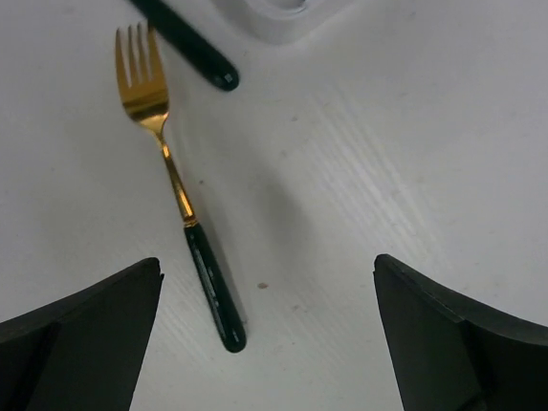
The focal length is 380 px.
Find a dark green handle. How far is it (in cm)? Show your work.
Pixel: (224, 311)
Edge pixels: (191, 226), (239, 350)
Size in the image = sqrt((239 - 191)**2 + (350 - 226)**2) = 133 px
Real size ~ 7.7 cm
Distance = focal length * real size / size in the image = 380 * 7.7 / 133 = 22.0 cm
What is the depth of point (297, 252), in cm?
21.9
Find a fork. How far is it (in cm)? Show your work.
Pixel: (142, 93)
Edge pixels: (127, 31), (218, 332)
Size in the image = sqrt((218 - 127)**2 + (332 - 31)**2) = 314 px
Real size ~ 16.8 cm
Distance = focal length * real size / size in the image = 380 * 16.8 / 314 = 20.3 cm
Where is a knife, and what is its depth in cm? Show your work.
Pixel: (211, 64)
Edge pixels: (168, 42), (186, 23)
Size in the image = sqrt((186 - 168)**2 + (42 - 23)**2) = 26 px
Real size ~ 1.3 cm
Distance = focal length * real size / size in the image = 380 * 1.3 / 26 = 19.0 cm
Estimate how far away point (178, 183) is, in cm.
20.3
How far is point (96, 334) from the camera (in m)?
0.10
